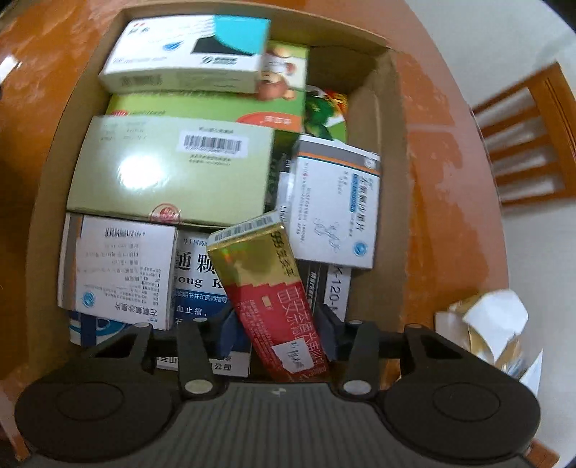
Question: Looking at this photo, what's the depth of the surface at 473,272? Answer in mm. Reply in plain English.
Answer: Seen from the camera, the surface at 473,272 lies at a depth of 272 mm.

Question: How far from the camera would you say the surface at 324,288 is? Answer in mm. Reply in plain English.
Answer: The surface at 324,288 is at a depth of 183 mm.

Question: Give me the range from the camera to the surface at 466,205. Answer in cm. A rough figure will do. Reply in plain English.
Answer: The camera is separated from the surface at 466,205 by 27 cm.

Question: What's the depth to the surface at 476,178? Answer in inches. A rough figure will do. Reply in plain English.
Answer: The camera sees the surface at 476,178 at a depth of 11 in.

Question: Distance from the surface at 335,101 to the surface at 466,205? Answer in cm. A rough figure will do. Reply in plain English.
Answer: The real-world distance between the surface at 466,205 and the surface at 335,101 is approximately 21 cm.

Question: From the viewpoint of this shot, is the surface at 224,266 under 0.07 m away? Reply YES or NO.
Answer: NO

